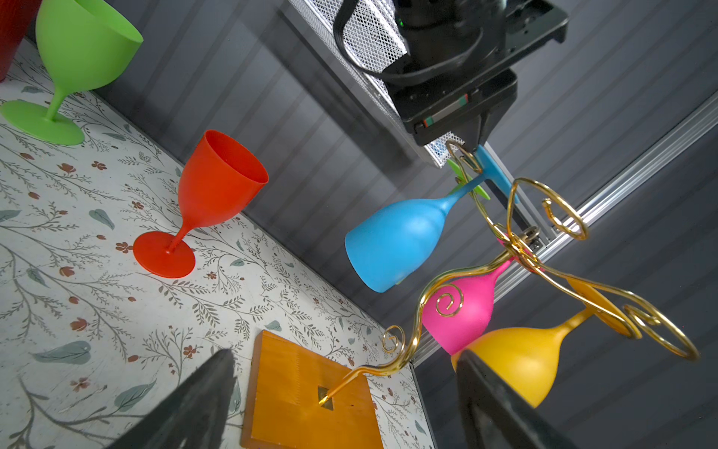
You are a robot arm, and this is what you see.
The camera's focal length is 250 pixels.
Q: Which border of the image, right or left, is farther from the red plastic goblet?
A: right
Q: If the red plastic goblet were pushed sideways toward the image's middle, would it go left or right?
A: right
